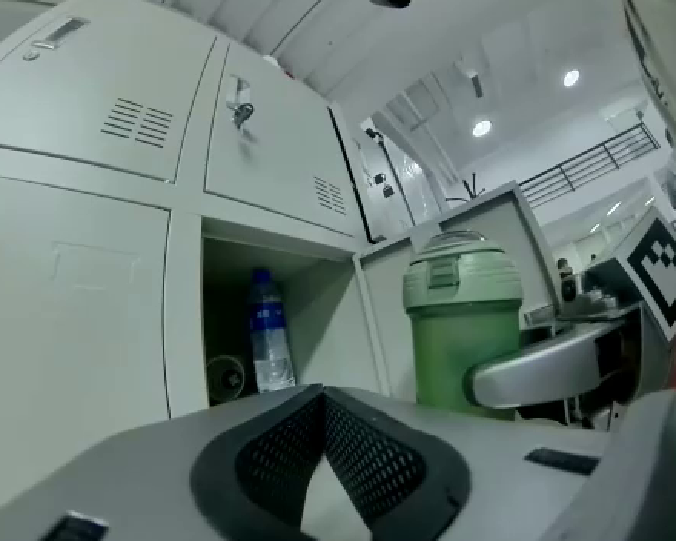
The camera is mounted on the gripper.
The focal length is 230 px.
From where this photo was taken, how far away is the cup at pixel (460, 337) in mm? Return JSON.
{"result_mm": 126}
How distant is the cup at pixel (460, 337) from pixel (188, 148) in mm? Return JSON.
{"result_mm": 298}
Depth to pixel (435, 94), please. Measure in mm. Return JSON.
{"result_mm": 3583}
